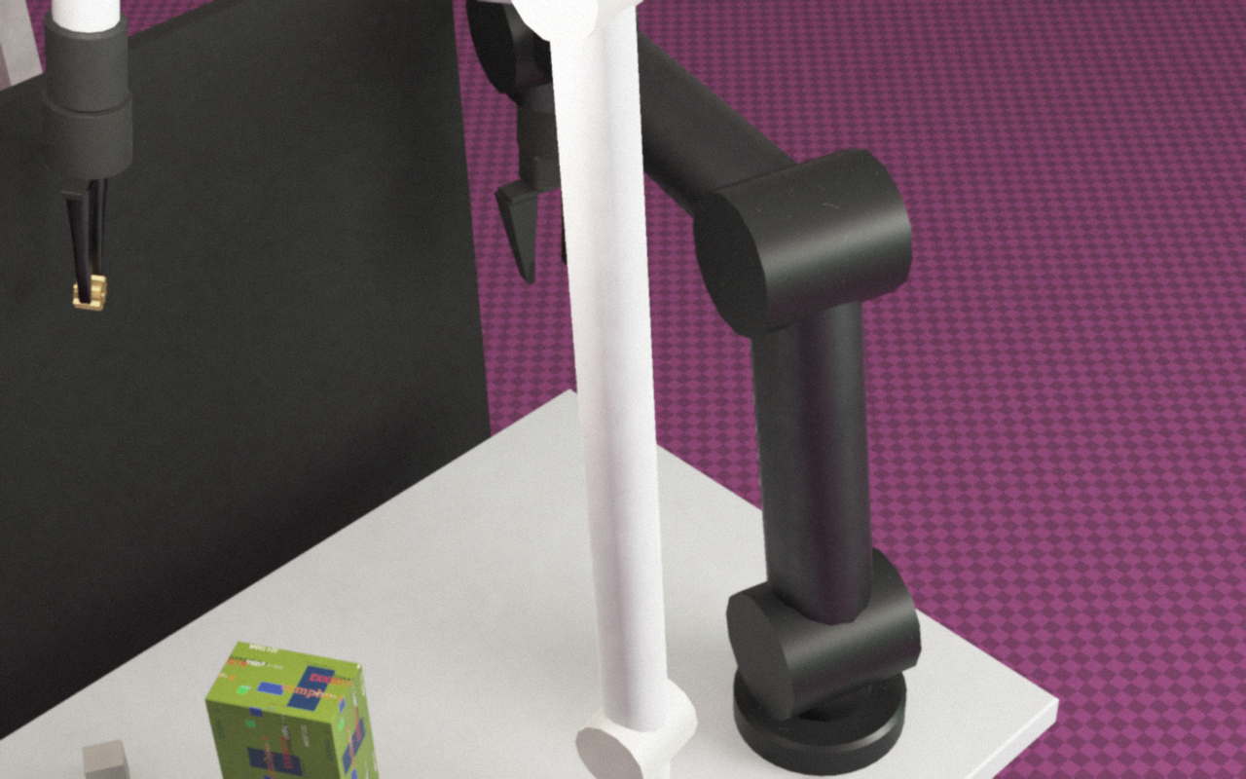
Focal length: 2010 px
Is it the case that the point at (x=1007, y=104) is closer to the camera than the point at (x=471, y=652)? no
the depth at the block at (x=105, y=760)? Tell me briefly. 1.57 m.
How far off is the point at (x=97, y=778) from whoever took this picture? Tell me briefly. 1.57 m.
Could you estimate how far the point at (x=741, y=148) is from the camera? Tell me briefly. Roughly 1.43 m.
